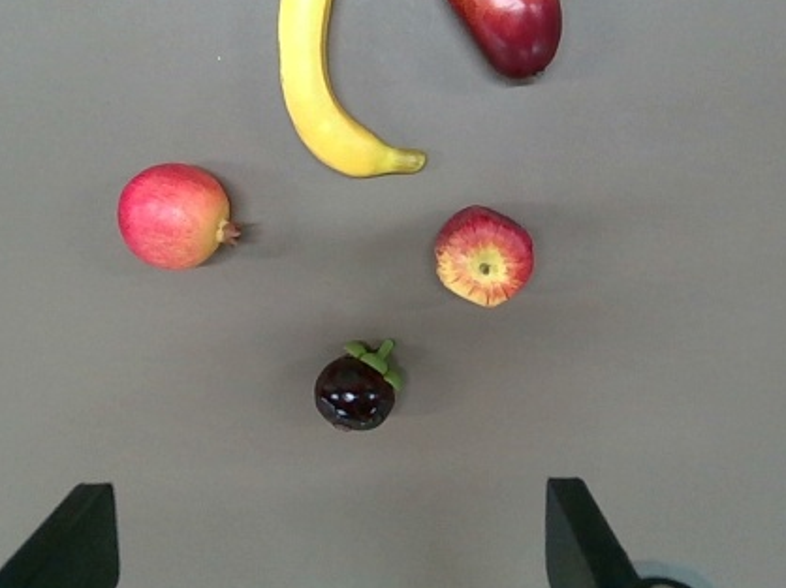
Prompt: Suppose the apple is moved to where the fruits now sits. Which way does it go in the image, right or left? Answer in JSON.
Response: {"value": "left"}

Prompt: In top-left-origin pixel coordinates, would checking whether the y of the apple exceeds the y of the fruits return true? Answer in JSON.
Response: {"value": "no"}

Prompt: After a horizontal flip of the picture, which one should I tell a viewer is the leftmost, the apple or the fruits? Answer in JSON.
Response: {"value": "the apple"}

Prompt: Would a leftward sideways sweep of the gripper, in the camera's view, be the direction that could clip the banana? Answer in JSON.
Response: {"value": "yes"}

